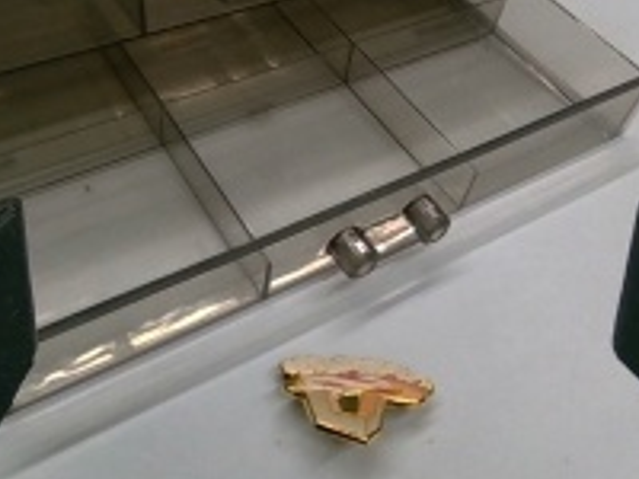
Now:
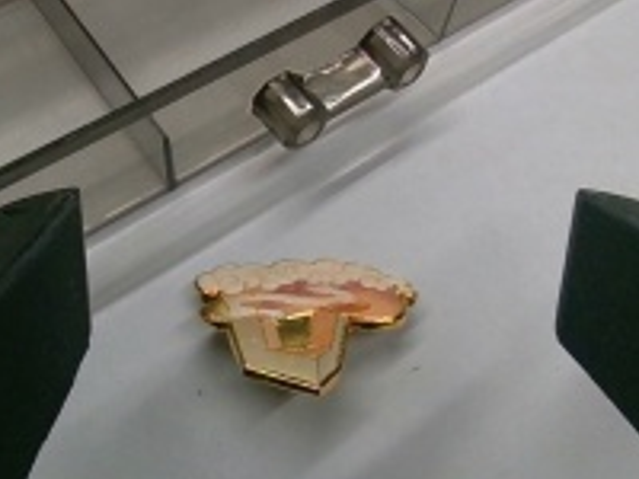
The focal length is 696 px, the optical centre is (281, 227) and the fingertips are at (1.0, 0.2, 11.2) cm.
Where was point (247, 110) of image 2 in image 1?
[323, 248]
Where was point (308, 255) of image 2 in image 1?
[359, 354]
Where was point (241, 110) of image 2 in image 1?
[317, 248]
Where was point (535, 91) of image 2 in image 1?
[527, 251]
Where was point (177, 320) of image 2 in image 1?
[264, 391]
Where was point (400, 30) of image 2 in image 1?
[432, 203]
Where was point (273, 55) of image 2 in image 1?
[346, 215]
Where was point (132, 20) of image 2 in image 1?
[244, 176]
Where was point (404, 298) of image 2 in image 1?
[425, 389]
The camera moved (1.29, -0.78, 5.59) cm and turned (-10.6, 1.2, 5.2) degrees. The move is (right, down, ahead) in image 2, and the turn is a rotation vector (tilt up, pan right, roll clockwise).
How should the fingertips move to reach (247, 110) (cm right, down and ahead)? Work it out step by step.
Match in image 1: (323, 248)
Lens distortion: small
Without the rotation = (323, 248) rotated by (10.6, -1.2, -5.2) degrees = (305, 115)
Shift in x = 305 - 247 = 58 px
Pixels from centre = 305 - 281 = 24 px
Depth = (focal length * move right - pixels from centre * move ahead) / shift = (696 * 1.29 - 24 * 5.59) / 58 = (897.84 - 134.16) / 58 = 763.68 / 58 = 13.2 cm
Right of the camera = (x - centre x) * depth / focal length = (247 - 281) * 13.2 / 696 = -0.6 cm
Down from the camera = (y - centre y) * depth / focal length = (110 - 227) * 13.2 / 696 = -2.2 cm
From the fingertips = (right, down, depth) - fingertips = (-0.6, -2.2, 13.2) - (1.0, 0.2, 11.2) = (-1.6, -2.4, 2.0) cm
Between the fingers? no
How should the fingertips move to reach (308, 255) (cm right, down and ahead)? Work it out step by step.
Match in image 1: (359, 354)
Lens distortion: small
Without the rotation = (359, 354) rotated by (10.6, -1.2, -5.2) degrees = (348, 217)
Shift in x = 348 - 308 = 40 px
Pixels from centre = 348 - 281 = 67 px
Depth = (focal length * move right - pixels from centre * move ahead) / shift = (696 * 1.29 - 67 * 5.59) / 40 = (897.84 - 374.53) / 40 = 523.31 / 40 = 13.1 cm
Right of the camera = (x - centre x) * depth / focal length = (308 - 281) * 13.1 / 696 = 0.5 cm
Down from the camera = (y - centre y) * depth / focal length = (255 - 227) * 13.1 / 696 = 0.5 cm
From the fingertips = (right, down, depth) - fingertips = (0.5, 0.5, 13.1) - (1.0, 0.2, 11.2) = (-0.5, 0.3, 1.9) cm
Between the fingers? no
